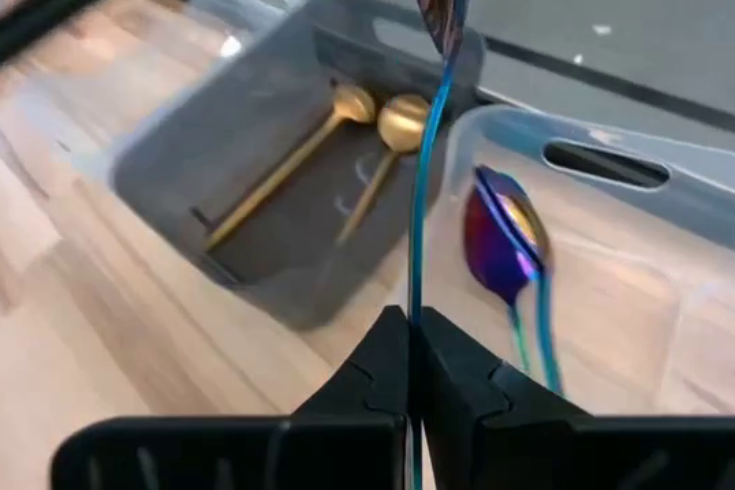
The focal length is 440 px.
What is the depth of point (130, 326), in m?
0.298
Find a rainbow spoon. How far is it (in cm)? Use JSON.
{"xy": [506, 242], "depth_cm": 22.6}
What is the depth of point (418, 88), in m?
0.317
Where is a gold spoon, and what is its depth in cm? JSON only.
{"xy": [354, 108], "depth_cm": 34.3}
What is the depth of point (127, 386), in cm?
27.6
